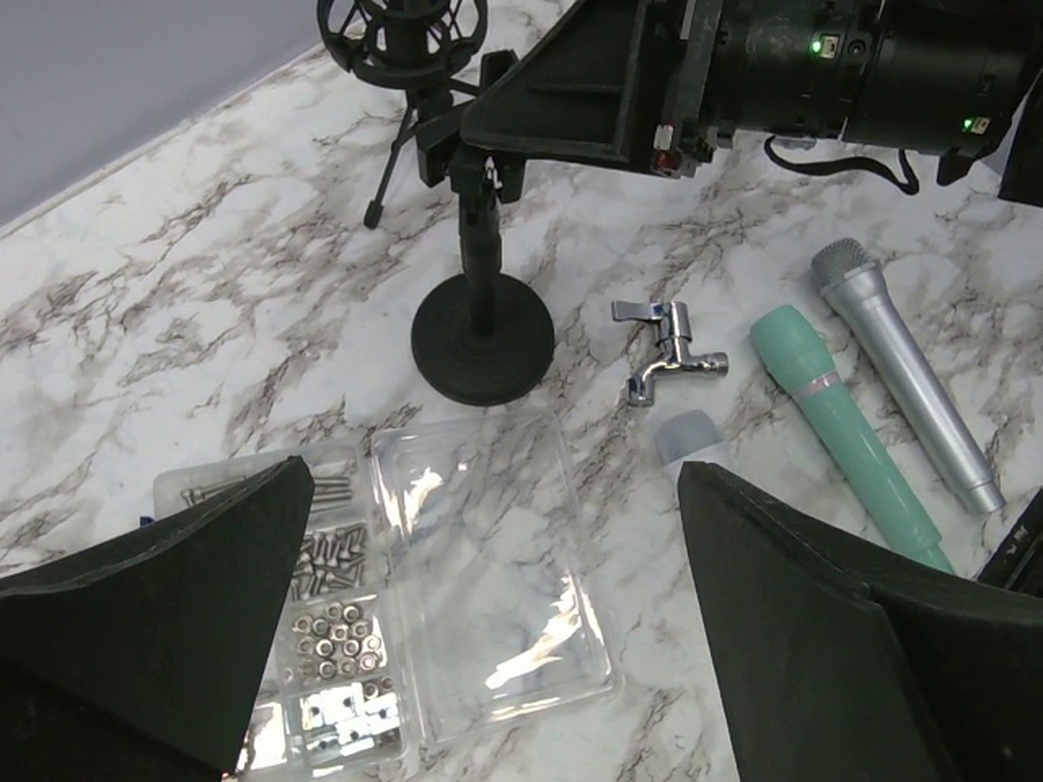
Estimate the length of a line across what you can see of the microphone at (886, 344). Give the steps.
Physical span ≈ 23.1 cm
Edges: (831, 244), (979, 513)
Span in the image = √((979 − 831)² + (513 − 244)²) = 307 px
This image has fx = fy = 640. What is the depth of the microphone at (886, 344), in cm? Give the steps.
Depth = focal length × physical span / span in the image = 640 × 23.1 / 307 = 48.2 cm
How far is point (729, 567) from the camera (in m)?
0.114
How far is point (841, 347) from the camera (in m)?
0.523
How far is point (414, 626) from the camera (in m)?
0.425
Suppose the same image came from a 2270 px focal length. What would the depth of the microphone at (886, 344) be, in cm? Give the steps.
Depth = focal length × physical span / span in the image = 2270 × 23.1 / 307 = 170.8 cm
